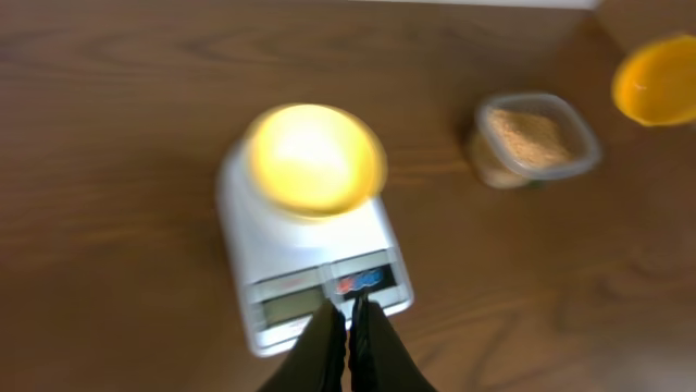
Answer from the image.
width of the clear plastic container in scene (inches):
6.5
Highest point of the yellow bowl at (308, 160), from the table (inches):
3.4
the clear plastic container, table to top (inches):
2.9
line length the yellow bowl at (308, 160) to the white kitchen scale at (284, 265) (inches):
4.2
